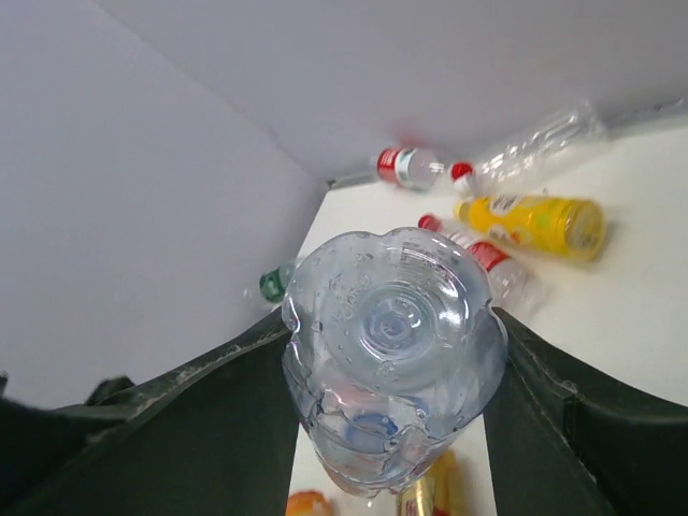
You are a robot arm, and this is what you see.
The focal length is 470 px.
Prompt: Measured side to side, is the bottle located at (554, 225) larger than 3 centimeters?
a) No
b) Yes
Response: b) Yes

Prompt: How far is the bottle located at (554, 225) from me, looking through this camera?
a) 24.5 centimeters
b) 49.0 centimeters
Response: b) 49.0 centimeters

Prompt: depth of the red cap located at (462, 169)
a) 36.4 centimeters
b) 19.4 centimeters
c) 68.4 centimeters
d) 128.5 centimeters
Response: c) 68.4 centimeters

